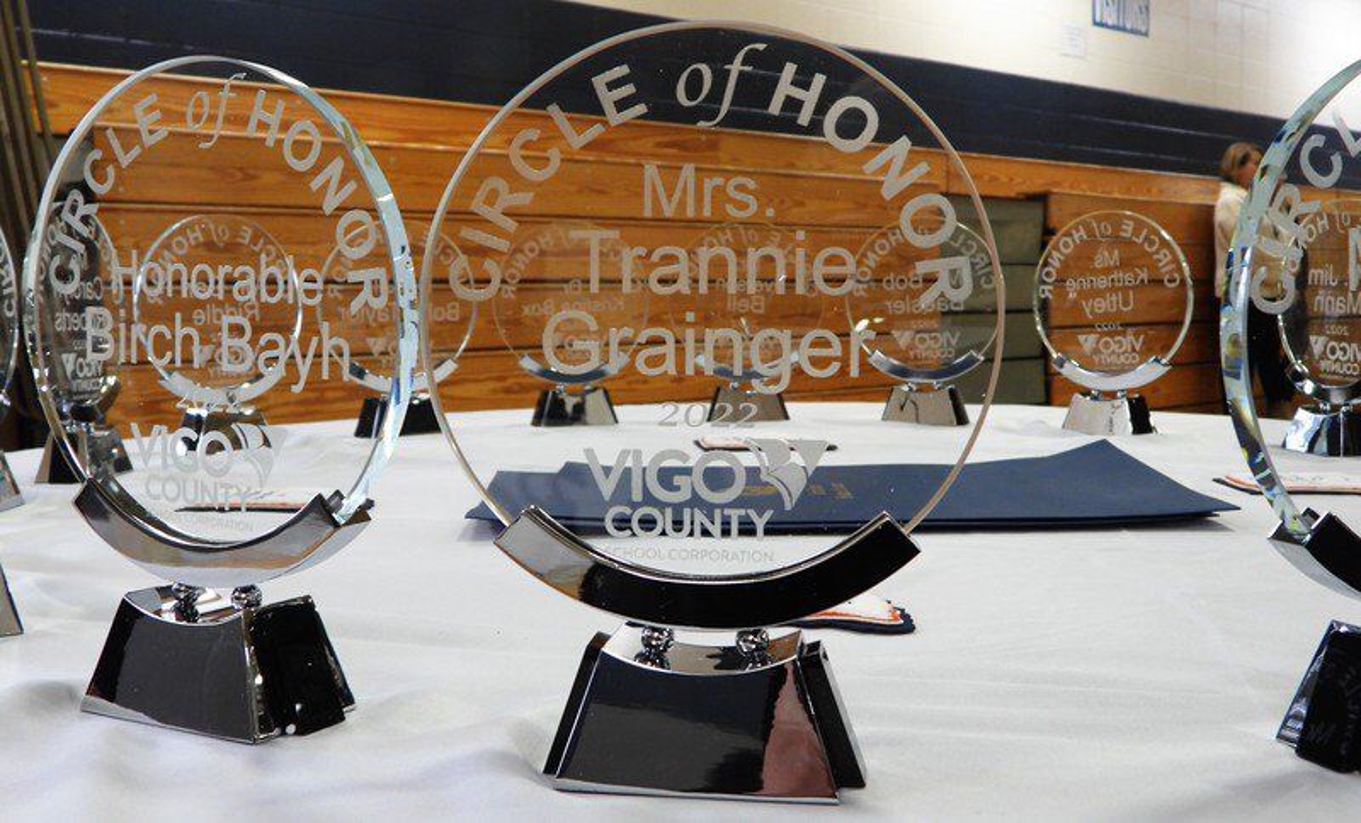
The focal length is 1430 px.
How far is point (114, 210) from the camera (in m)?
0.515
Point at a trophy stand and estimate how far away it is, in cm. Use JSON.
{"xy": [705, 687], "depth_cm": 45.1}
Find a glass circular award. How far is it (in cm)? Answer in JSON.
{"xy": [674, 308], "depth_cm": 50.1}
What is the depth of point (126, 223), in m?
0.526
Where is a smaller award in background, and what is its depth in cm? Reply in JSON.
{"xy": [218, 380], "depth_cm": 52.6}
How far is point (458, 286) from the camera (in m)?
0.489
